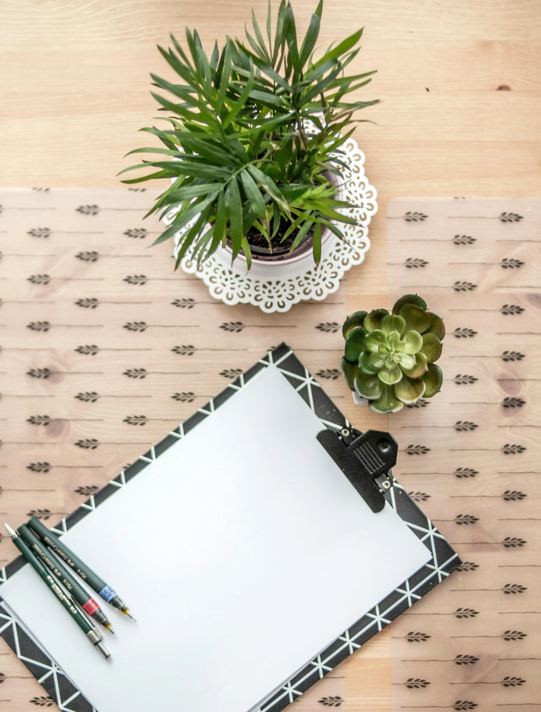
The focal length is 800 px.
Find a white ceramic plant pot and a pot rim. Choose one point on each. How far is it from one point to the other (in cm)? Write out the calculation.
White ceramic plant pot: at (283, 258), depth ≈ 63.1 cm
Pot rim: at (298, 249), depth ≈ 63.4 cm
Offset in the image plane ≈ 1.4 cm
Depth offset = 63.4 − 63.1 = 0.3 cm
Total distance = √(offset in the image plane² + depth offset²) = √(1.4² + 0.3²) = 1.4 cm
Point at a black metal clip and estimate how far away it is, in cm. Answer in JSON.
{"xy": [363, 460], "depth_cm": 66.3}
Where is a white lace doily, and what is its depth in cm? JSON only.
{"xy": [303, 270], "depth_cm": 67.6}
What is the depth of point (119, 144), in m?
0.701
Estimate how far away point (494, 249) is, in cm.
69.9
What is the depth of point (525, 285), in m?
0.698
